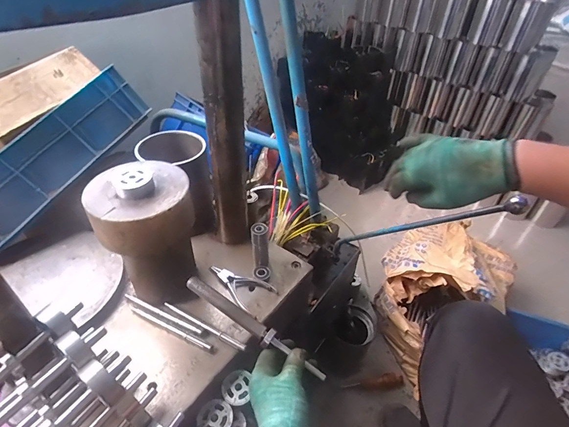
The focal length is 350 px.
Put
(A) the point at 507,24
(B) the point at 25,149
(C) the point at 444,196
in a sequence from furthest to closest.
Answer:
(A) the point at 507,24 → (B) the point at 25,149 → (C) the point at 444,196

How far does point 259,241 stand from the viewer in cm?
64.6

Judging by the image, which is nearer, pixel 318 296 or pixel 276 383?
pixel 276 383

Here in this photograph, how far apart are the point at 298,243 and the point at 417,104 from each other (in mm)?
1093

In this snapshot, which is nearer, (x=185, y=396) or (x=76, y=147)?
(x=185, y=396)

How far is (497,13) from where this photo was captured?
4.153 feet

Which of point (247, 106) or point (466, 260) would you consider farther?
point (247, 106)

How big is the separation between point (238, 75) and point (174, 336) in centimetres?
42.7

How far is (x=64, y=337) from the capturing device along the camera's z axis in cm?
39.4

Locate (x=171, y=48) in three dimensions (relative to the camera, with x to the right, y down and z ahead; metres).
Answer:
(-0.355, -0.519, 1.087)

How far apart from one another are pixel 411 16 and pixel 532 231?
1044 mm

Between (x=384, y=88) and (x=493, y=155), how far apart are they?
4.230ft

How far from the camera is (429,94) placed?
5.021ft

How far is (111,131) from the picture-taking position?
0.720m

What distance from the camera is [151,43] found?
1.071m

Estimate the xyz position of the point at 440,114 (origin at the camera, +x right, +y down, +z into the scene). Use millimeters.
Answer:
(696, -443, 1546)

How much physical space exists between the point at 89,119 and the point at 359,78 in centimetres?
122.4

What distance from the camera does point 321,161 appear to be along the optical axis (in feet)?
5.706

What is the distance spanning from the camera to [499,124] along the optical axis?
140.0 centimetres

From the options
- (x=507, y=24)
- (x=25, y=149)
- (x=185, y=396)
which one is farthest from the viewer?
(x=507, y=24)

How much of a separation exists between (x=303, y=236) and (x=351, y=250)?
19.6 centimetres

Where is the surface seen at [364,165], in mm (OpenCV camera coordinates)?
(372, -224, 1613)

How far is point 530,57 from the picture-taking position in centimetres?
129.8
